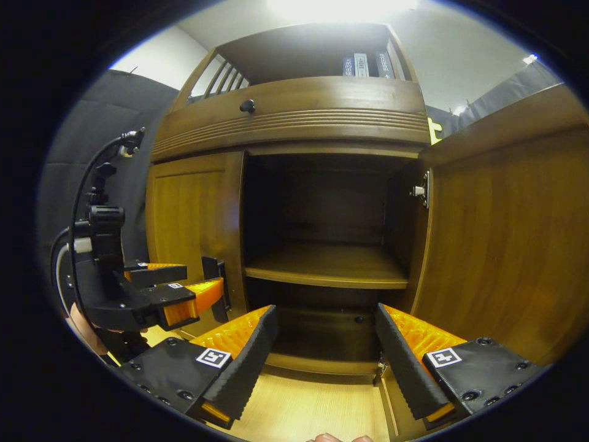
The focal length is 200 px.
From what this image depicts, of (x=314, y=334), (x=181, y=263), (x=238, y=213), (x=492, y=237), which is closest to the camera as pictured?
(x=492, y=237)

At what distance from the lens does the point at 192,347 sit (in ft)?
0.231

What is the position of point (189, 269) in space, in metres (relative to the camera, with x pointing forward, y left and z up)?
(0.337, 0.210, -0.102)

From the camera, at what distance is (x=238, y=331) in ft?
0.339

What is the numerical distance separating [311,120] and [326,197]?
366mm

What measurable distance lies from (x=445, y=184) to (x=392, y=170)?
27.0cm

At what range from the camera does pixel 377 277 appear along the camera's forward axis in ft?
0.932

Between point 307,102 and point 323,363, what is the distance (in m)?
0.604

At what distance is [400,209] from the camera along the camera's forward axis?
35.5 cm

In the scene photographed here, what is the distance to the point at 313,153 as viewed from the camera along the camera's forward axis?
0.922 ft

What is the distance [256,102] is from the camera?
0.904 ft

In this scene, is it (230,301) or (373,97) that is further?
(230,301)

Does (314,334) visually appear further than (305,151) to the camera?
Yes

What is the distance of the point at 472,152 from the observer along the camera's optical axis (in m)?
0.109

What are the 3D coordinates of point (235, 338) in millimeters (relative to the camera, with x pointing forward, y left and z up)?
(94, 39, -78)

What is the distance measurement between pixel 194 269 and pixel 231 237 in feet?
0.396

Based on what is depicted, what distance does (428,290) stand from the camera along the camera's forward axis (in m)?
0.190
